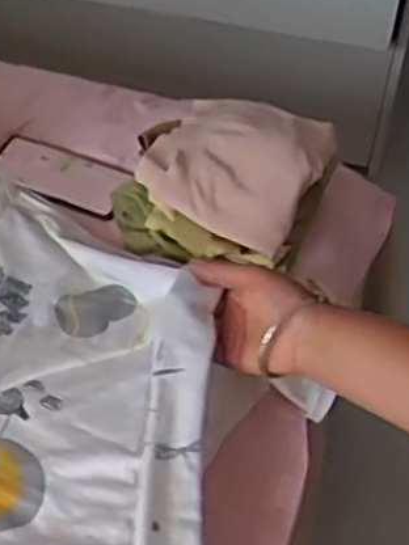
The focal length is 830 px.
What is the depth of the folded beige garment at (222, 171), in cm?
83.2
